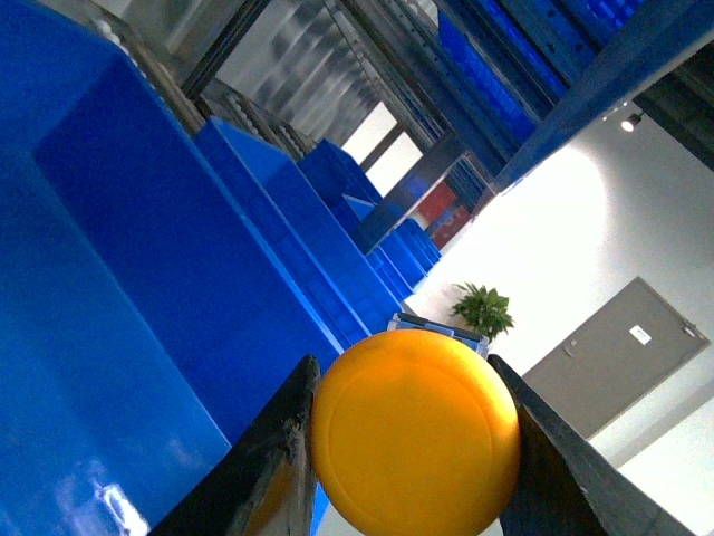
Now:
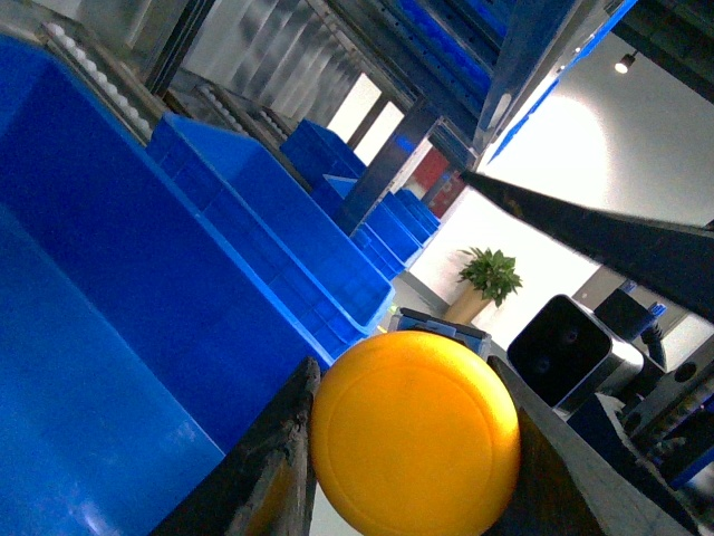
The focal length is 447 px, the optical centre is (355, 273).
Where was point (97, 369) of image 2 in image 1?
[126, 357]
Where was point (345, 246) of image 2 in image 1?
[361, 265]
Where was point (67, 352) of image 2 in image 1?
[99, 337]
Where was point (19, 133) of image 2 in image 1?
[78, 119]
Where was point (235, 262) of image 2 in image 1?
[275, 267]
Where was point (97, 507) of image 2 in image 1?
[122, 490]
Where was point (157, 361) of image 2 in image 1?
[183, 356]
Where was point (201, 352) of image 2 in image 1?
[228, 351]
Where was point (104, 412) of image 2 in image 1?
[130, 401]
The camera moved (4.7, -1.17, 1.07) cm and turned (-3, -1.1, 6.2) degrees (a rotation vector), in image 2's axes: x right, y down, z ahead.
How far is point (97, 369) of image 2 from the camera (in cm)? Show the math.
Match in image 1: (126, 357)
Lens distortion: small
Corrected for the turn = (126, 357) rotated by (3, 1.1, -6.2) degrees = (148, 356)
Shift in x = 148 - 97 = 51 px
Pixels from centre = 148 - 355 = -207 px
Depth = (focal length * move right - pixels from centre * move ahead) / shift = (447 * 4.7 - (-207) * 1.07) / 51 = (2100.9 - (-221.49)) / 51 = 2322.39 / 51 = 45.5 cm
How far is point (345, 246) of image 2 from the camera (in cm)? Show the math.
Match in image 1: (361, 265)
Lens distortion: small
Corrected for the turn = (361, 265) rotated by (3, 1.1, -6.2) degrees = (367, 241)
Shift in x = 367 - 345 = 22 px
Pixels from centre = 367 - 355 = 12 px
Depth = (focal length * move right - pixels from centre * move ahead) / shift = (447 * 4.7 - 12 * 1.07) / 22 = (2100.9 - 12.84) / 22 = 2088.06 / 22 = 94.9 cm
